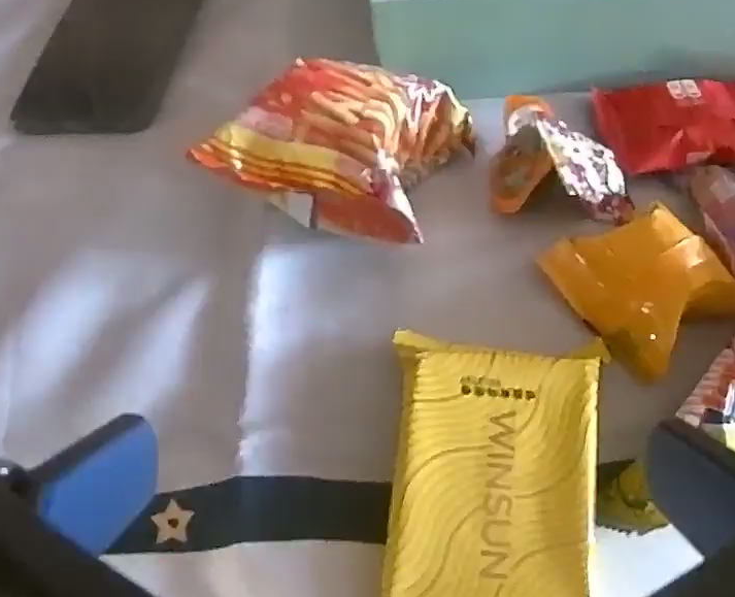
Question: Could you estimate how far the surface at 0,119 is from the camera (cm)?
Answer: 34.2 cm.

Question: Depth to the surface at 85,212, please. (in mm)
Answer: 306 mm.

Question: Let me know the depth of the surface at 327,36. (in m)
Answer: 0.337 m.

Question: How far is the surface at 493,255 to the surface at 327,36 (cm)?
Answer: 13.6 cm.

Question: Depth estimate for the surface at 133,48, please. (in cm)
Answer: 34.1 cm.

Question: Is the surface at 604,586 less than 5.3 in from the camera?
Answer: No.

